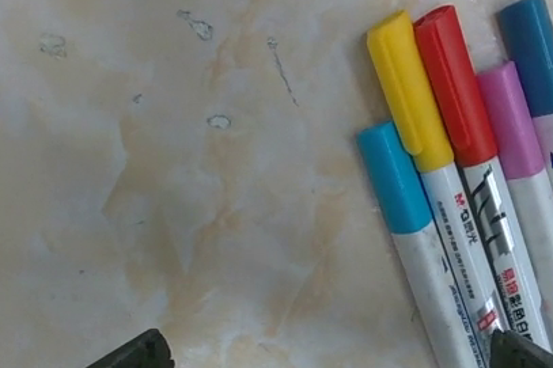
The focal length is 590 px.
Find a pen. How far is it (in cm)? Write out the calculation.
Location: (394, 181)
Edges: (420, 315), (462, 300)
Size in the image = sqrt((462 - 420)^2 + (315 - 300)^2) = 45 px
Actual size ≈ 1.3 cm
Depth = focal length * actual size / size in the image = 590 * 1.3 / 45 = 17.0 cm
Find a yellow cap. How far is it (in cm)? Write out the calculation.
Location: (394, 53)
Edges: (385, 19), (432, 170)
Size in the image = sqrt((432 - 385)^2 + (170 - 19)^2) = 158 px
Actual size ≈ 4.0 cm
Depth = focal length * actual size / size in the image = 590 * 4.0 / 158 = 14.9 cm
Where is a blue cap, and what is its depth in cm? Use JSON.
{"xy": [522, 19], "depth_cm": 15.2}
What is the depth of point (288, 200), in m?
0.17
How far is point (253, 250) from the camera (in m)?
0.17
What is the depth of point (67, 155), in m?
0.16
